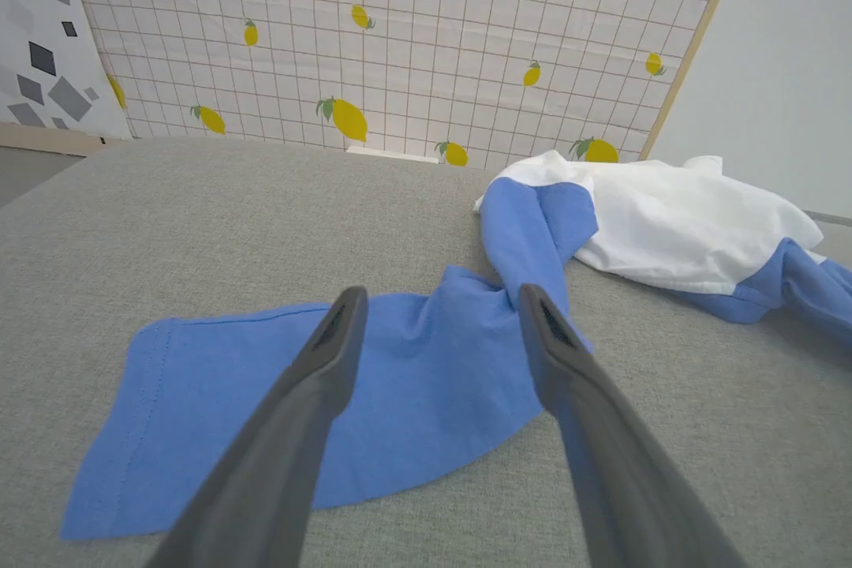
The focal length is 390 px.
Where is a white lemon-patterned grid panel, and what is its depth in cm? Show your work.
Pixel: (399, 72)
Opposite edges: (121, 84), (679, 84)
Apparent size = 679 − 121 = 558 px
True size ≈ 125.4 cm
Depth = focal length × true size / apparent size = 390 × 125.4 / 558 = 87.6 cm
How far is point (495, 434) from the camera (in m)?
0.176
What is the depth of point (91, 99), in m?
0.913
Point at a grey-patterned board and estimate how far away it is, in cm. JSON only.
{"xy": [5, 72], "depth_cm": 88.3}
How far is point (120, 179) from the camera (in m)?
0.337
